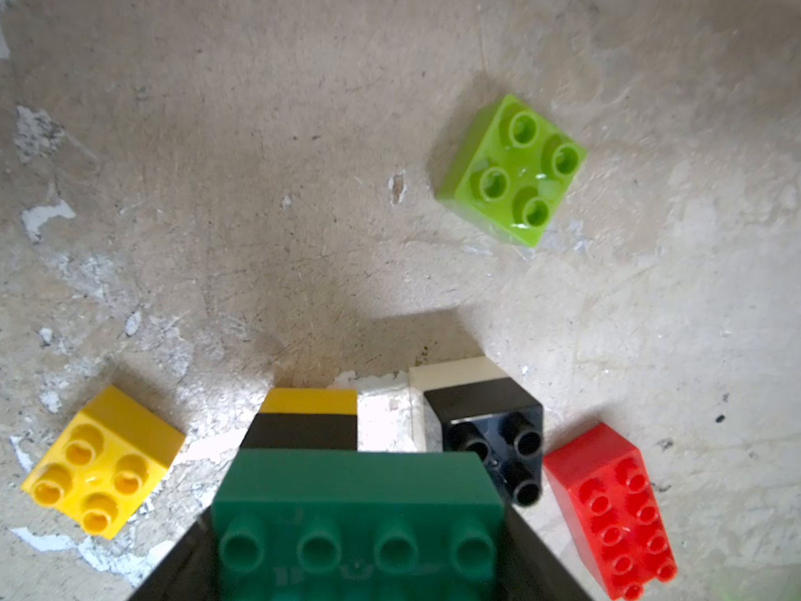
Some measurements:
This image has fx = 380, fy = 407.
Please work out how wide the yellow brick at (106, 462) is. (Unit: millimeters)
31mm.

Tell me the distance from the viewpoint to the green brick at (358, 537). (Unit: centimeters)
8.0cm.

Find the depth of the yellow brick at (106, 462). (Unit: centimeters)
11.9cm.

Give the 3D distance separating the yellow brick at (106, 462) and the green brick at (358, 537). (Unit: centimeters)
8.9cm.

